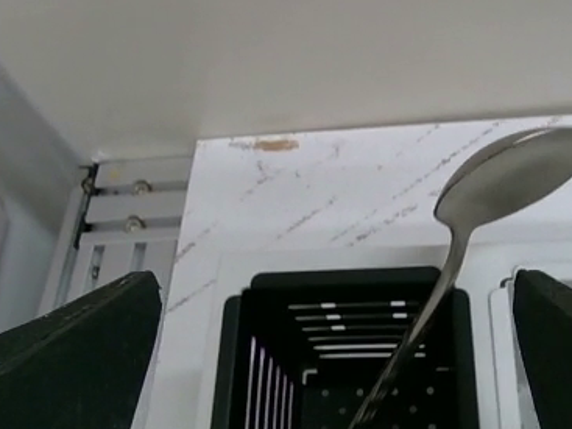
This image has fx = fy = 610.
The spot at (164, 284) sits 0.40 metres from the camera.
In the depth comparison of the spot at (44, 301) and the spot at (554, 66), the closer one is the spot at (554, 66).
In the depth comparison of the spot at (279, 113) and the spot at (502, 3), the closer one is the spot at (502, 3).
